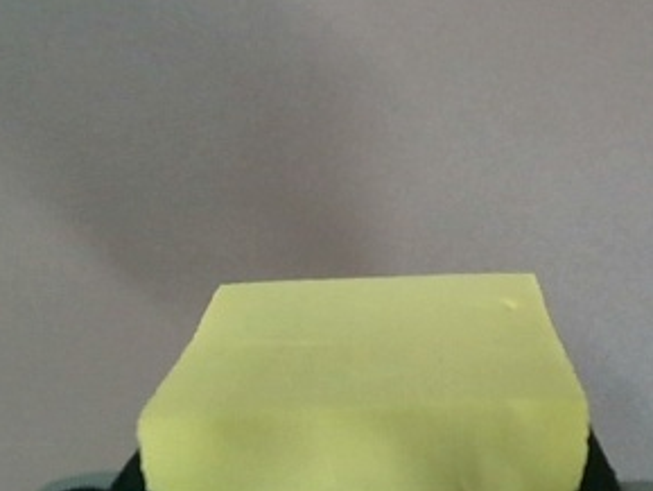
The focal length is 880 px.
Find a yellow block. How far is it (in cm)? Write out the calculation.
Position in the image: (364, 446)
Edges: (145, 468), (581, 468)
Size in pixels = 581 - 145 = 436 px
True size ≈ 6.2 cm
Distance from the camera = focal length * true size / size in pixels = 880 * 6.2 / 436 = 12.5 cm
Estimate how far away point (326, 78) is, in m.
0.27
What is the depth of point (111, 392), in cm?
26.8
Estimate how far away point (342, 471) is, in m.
0.12
